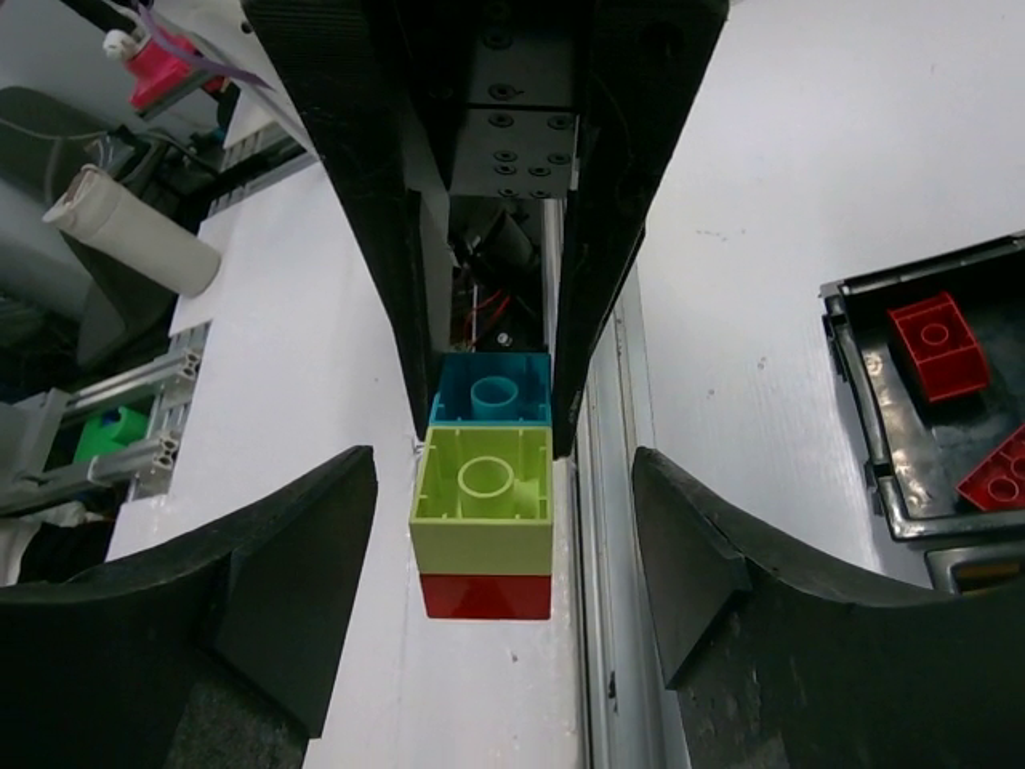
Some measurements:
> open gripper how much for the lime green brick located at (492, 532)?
Roughly 3.1 cm
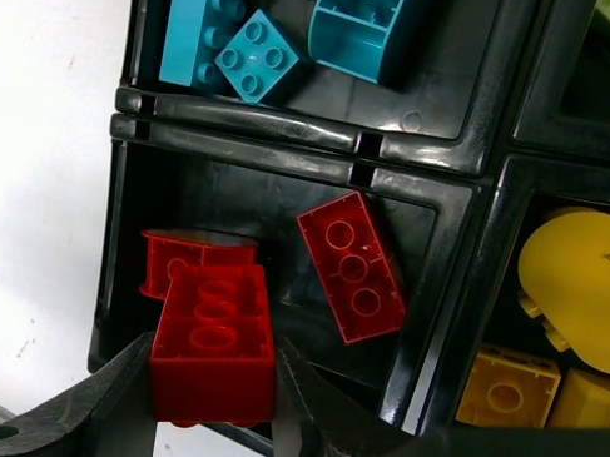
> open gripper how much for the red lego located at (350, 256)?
Roughly 3.1 cm
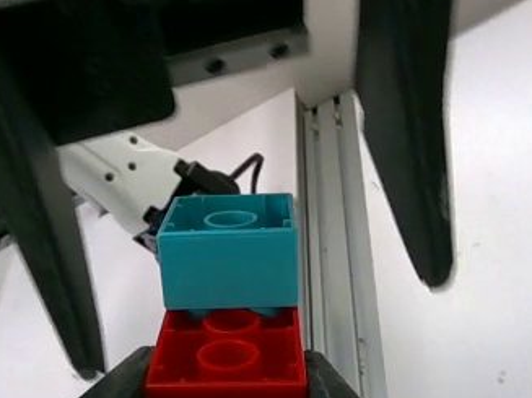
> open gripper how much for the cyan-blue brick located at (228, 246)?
Roughly 3.1 cm
